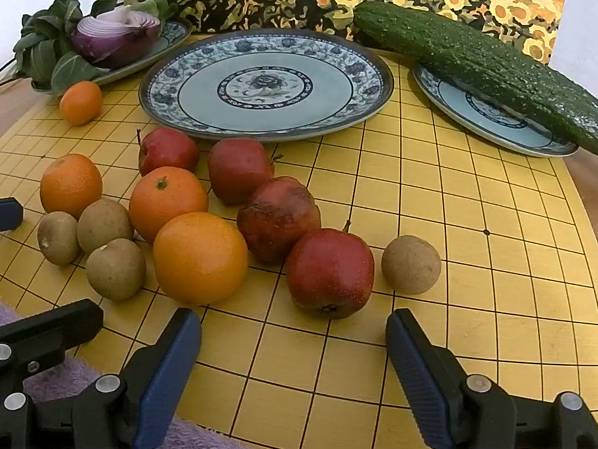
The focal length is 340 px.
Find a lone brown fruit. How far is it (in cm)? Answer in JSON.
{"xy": [409, 263], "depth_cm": 12.1}
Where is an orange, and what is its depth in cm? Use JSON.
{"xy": [200, 258], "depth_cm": 11.2}
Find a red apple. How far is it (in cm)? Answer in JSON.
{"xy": [329, 271], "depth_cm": 10.8}
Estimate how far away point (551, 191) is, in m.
0.176
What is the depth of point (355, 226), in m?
0.156
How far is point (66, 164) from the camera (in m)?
0.141
